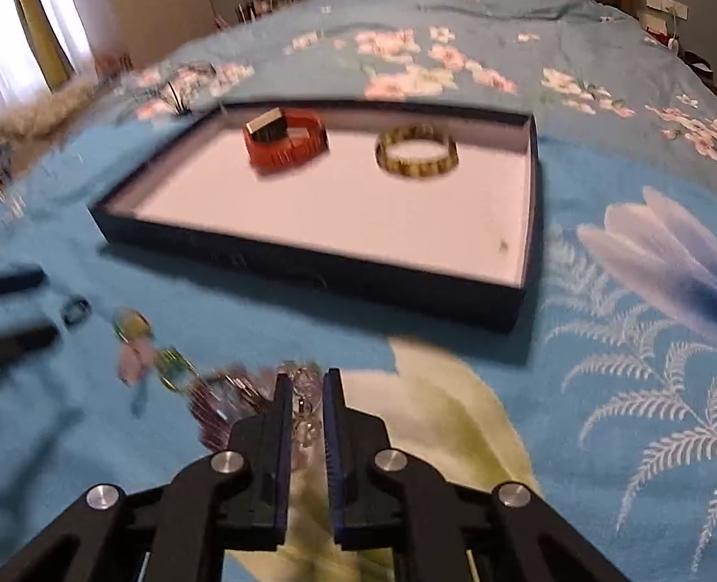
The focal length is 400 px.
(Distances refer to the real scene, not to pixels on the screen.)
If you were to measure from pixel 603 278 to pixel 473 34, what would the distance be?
885mm

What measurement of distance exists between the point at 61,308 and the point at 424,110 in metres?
0.32

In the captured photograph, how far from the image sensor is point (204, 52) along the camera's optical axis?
105.3 centimetres

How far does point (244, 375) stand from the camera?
0.589 feet

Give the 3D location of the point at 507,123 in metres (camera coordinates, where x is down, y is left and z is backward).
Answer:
(-0.128, -0.119, -0.279)

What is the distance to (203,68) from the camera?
37.42 inches

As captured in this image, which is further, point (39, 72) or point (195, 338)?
point (39, 72)

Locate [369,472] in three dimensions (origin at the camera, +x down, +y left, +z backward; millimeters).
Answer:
(36, -3, -75)

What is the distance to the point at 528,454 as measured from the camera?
0.14 meters

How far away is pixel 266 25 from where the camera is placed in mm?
1162

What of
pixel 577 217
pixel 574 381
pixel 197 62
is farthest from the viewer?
pixel 197 62

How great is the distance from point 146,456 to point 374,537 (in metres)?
0.14

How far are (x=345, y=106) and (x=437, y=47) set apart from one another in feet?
1.83

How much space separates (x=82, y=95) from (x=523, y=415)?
2.56m

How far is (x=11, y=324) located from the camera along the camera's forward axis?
217 mm

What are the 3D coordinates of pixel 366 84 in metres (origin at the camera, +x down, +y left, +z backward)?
(-0.304, -0.020, -0.537)

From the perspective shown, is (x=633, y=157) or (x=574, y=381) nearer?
(x=574, y=381)

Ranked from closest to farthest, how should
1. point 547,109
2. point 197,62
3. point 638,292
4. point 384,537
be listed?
point 384,537 < point 638,292 < point 547,109 < point 197,62

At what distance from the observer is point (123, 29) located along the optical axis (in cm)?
179.2

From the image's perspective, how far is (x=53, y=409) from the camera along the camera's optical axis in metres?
0.17

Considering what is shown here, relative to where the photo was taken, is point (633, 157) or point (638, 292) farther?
point (633, 157)

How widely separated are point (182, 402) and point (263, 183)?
7.09 inches

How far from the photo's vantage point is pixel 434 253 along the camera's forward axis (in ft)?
0.72
